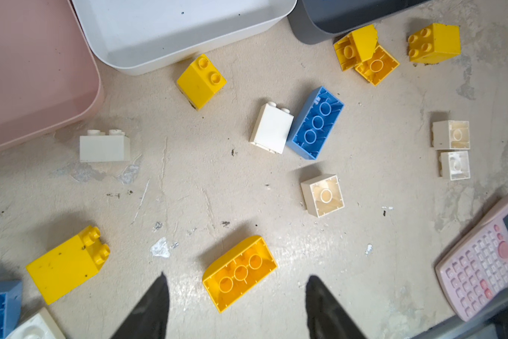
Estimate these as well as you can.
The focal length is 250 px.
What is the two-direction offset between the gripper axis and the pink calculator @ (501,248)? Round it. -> The alignment correction needed for the pink calculator @ (501,248) in the gripper's frame is 33 centimeters to the right and 16 centimeters down.
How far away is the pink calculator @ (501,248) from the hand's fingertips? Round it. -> The distance separating the pink calculator @ (501,248) from the fingertips is 40 centimeters.
